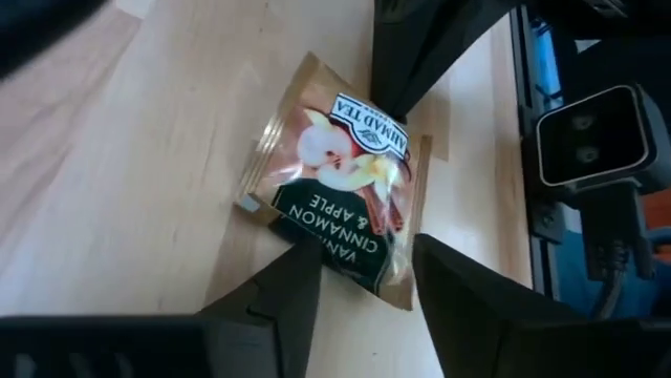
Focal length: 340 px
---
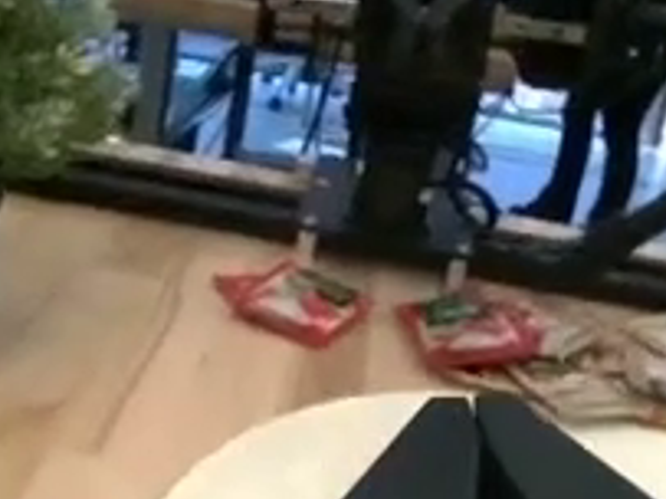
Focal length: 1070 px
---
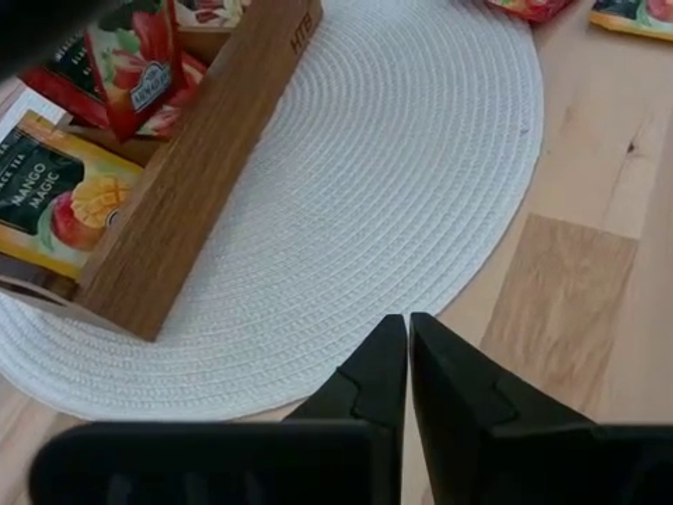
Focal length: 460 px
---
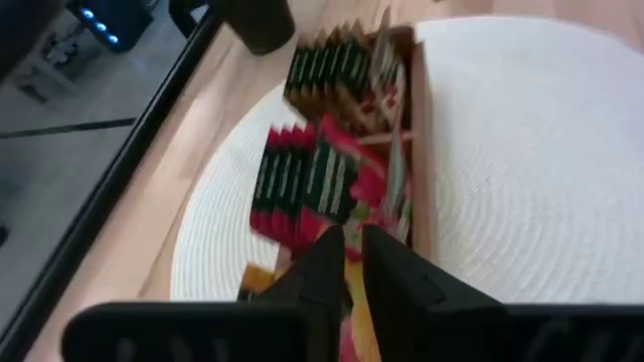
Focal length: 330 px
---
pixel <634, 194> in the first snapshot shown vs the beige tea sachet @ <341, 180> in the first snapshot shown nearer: the beige tea sachet @ <341, 180> in the first snapshot shown
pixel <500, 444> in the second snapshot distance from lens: 91 millimeters
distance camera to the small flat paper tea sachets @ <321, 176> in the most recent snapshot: 158 millimeters
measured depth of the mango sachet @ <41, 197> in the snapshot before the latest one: 218 millimeters
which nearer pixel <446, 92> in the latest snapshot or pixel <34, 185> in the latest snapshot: pixel <446, 92> in the latest snapshot
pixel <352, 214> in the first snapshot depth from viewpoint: 102 millimeters
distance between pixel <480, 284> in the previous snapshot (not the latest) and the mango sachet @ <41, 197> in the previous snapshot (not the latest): 204 millimeters
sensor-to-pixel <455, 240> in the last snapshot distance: 201 millimeters
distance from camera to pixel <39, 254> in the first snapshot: 77 millimeters
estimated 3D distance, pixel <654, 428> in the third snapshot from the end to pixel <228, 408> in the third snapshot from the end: 245 millimeters
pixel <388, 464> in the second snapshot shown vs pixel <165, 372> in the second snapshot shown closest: pixel <388, 464> in the second snapshot shown
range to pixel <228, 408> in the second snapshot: 525 millimeters
